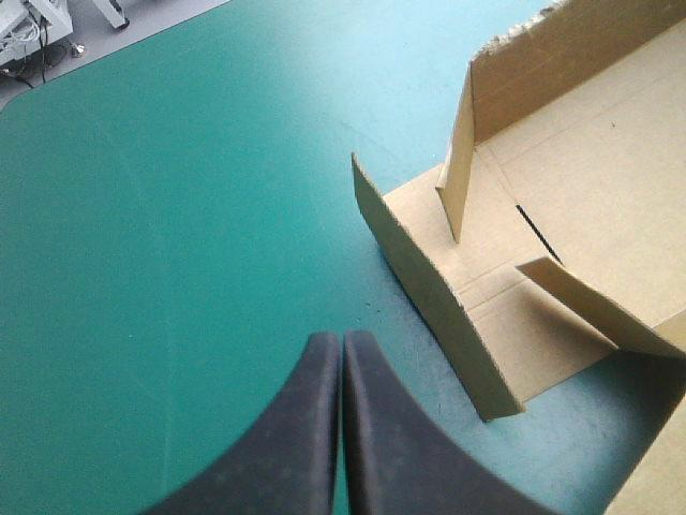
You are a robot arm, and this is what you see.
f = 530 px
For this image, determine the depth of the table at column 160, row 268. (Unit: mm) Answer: 454
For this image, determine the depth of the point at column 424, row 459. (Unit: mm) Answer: 70
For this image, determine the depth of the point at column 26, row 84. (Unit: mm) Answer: 1426
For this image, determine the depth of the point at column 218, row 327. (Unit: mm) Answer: 416
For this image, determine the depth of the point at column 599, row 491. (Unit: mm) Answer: 313
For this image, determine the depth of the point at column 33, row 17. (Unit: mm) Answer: 1363
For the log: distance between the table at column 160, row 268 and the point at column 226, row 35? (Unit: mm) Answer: 272
